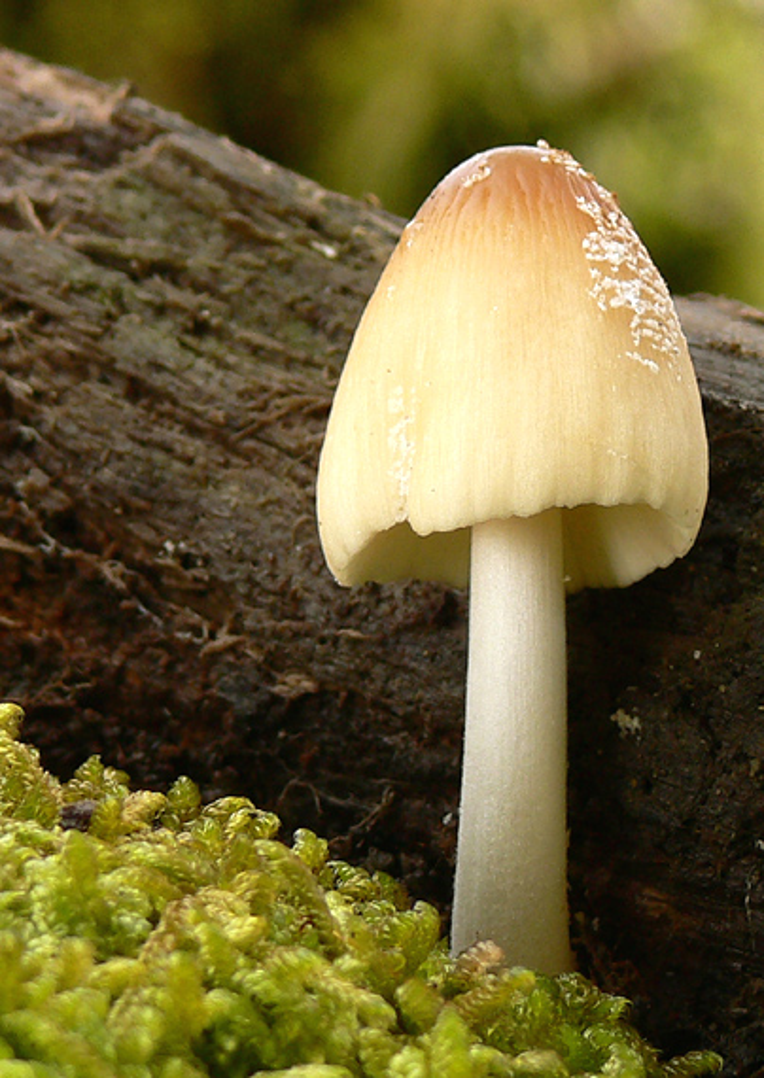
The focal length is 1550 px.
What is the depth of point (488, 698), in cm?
10.5
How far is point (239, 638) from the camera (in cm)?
12.5
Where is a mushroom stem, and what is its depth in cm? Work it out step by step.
Location: (517, 747)
Endpoints: (513, 963), (517, 517)
Size in pixels = √((517 - 513)² + (963 - 517)²) = 446 px
True size ≈ 3.0 cm
Depth = focal length · true size / size in pixels = 1550 · 3.0 / 446 = 10.4 cm
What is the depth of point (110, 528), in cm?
12.9
